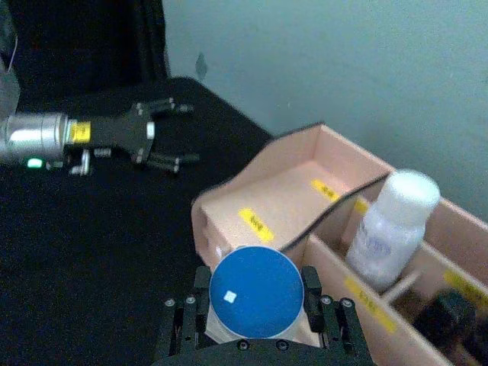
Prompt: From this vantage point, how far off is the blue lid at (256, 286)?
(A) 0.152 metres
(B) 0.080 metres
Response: A

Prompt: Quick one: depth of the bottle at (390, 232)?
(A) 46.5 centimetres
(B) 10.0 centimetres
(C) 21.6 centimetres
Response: C

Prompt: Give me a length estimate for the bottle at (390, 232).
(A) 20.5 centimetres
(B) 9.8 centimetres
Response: B

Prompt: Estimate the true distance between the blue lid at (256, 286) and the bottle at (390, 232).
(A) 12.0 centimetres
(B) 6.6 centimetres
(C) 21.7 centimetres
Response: A

